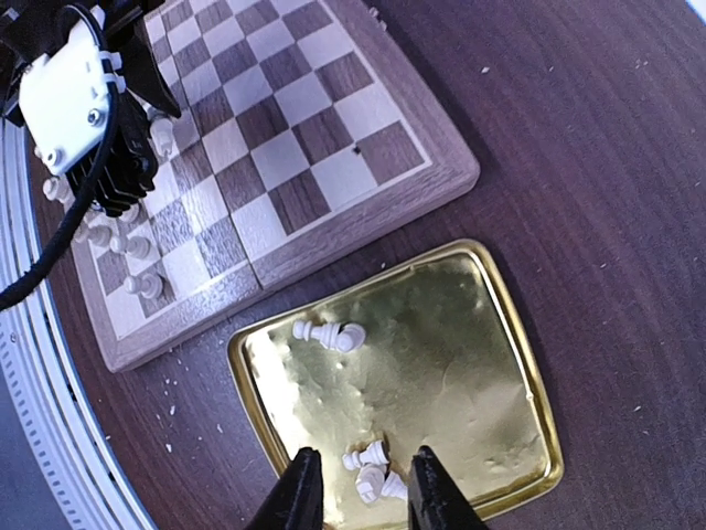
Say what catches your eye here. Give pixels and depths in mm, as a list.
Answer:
- gold tray [519, 331]: 211 mm

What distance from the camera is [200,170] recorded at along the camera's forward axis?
22.6cm

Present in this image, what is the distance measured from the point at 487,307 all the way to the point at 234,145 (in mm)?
188

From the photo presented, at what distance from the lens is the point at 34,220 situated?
27.9cm

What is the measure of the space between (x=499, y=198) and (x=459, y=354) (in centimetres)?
10.2

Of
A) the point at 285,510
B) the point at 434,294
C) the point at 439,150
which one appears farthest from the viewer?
the point at 434,294

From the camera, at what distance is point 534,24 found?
23.5 centimetres

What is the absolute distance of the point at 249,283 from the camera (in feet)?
0.701

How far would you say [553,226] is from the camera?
220 mm

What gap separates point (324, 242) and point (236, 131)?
0.096 meters

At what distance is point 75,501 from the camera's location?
24.1cm

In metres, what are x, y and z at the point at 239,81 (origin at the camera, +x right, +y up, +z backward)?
(-0.082, 0.124, -0.228)

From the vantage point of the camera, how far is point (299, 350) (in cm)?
23.1

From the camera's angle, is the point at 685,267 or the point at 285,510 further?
the point at 685,267

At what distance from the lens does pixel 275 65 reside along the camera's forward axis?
0.225 m

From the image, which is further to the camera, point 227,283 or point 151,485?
point 151,485

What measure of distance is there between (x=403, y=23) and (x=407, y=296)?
205 millimetres

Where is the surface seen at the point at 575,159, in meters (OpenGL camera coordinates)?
(0.149, 0.071, -0.222)
